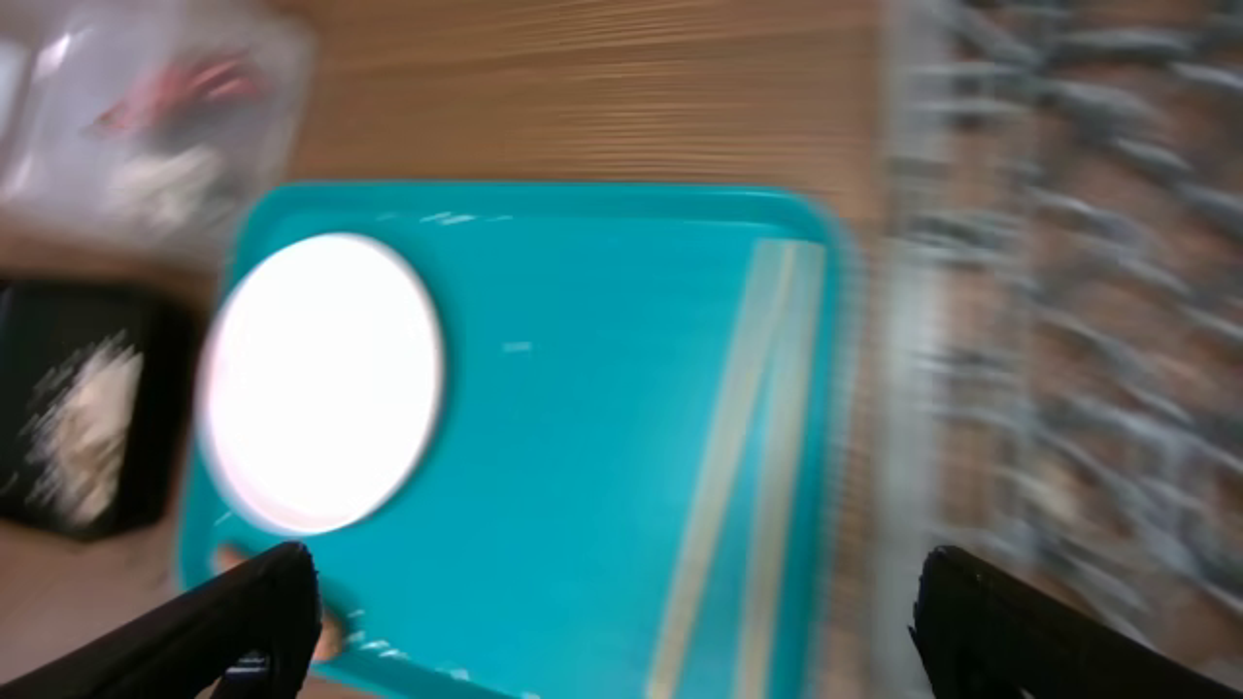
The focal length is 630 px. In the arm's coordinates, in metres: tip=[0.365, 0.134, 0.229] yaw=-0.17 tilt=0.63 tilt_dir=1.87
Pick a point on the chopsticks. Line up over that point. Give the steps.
Chopsticks: at (737, 457)
Spot straight below the gripper: (764, 472)
Offset right in the image ≈ -0.013 m
Offset up in the image ≈ 0.007 m
Image right, in the arm's axes = (cos(yaw), sin(yaw)) = (cos(-0.17), sin(-0.17)) = (0.986, -0.169)
Image up, in the arm's axes = (-sin(yaw), cos(yaw)) = (0.169, 0.986)
Move = offset right × image right + offset up × image up = -0.013 × (0.986, -0.169) + 0.007 × (0.169, 0.986) = (-0.012, 0.009) m
Goal = tip + move = (0.365, 0.134) + (-0.012, 0.009) = (0.353, 0.143) m
Length of the move = √((-0.012)² + 0.009²) = 0.015 m
Lined up to begin with (within 0.02 m)? 0.015 < 0.02, so yes
